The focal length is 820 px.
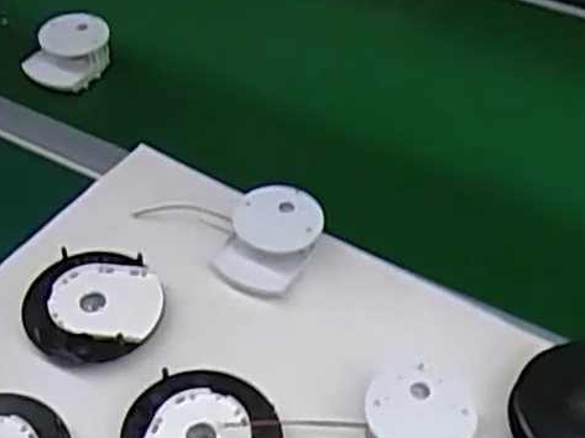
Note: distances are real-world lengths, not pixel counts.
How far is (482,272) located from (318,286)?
1.417 feet

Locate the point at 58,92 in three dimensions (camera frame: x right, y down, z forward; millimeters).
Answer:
(-219, -119, 754)

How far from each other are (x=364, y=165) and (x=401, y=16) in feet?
0.57

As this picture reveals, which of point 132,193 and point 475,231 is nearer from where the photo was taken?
point 132,193

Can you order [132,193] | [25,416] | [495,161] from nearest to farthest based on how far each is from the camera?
[25,416]
[132,193]
[495,161]

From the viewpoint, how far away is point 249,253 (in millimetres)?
597

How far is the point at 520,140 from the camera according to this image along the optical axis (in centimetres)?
92.2

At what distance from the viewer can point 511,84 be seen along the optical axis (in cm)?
90.1

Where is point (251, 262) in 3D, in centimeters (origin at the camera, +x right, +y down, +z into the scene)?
(-3.0, 3.2, 59.1)

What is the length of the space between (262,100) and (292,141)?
0.09m

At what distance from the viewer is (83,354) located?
534 millimetres

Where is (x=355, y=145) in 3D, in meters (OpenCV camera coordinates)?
(0.069, -0.082, 0.947)

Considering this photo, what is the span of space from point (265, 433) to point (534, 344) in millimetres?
194

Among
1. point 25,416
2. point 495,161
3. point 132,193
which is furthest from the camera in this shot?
point 495,161

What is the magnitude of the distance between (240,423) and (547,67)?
561 mm

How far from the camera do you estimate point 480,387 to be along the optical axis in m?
0.53

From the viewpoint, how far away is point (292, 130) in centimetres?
91.4

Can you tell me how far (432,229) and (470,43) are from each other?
21.1 centimetres

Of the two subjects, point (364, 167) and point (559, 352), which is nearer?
point (559, 352)

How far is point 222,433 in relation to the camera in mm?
485

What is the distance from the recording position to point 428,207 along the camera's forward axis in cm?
97.7

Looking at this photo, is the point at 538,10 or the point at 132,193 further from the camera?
the point at 538,10

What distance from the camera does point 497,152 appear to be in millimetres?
931
